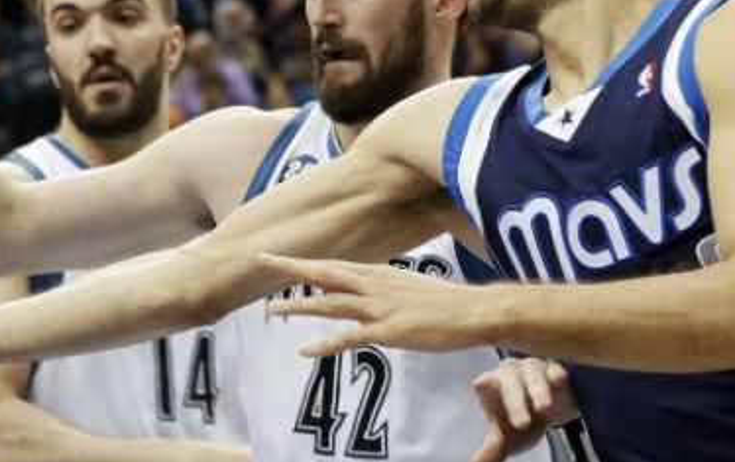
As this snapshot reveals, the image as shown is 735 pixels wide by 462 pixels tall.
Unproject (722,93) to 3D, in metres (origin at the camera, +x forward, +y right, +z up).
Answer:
(3.07, 0.55, 0.22)

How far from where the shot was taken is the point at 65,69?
5.44 m

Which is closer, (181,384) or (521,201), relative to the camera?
(521,201)

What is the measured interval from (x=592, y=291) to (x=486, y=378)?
14.5 inches

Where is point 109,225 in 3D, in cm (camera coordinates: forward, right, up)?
(437, -59, 1)

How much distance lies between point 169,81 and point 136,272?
2026 millimetres

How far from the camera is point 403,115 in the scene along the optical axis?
3.73 m

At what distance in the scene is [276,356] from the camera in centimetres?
428

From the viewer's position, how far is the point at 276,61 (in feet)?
46.7

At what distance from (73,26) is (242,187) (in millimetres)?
1286

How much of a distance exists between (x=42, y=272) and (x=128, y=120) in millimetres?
1023

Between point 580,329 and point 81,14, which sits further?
point 81,14

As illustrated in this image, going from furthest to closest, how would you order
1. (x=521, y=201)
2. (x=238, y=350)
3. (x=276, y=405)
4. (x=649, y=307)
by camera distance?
(x=238, y=350), (x=276, y=405), (x=521, y=201), (x=649, y=307)

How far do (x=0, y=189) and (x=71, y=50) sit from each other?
4.10 feet

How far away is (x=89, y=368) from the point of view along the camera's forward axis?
17.0 ft

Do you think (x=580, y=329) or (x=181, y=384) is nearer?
(x=580, y=329)

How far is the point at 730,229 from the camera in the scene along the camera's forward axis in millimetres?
2933

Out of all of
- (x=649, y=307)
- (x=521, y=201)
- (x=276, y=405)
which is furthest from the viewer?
(x=276, y=405)

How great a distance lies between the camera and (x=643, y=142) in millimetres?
3221

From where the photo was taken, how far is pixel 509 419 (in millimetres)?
3249

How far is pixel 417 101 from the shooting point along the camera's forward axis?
12.3 feet

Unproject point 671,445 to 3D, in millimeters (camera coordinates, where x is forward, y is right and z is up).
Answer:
(3271, 504, -356)

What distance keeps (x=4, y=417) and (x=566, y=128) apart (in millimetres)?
2185
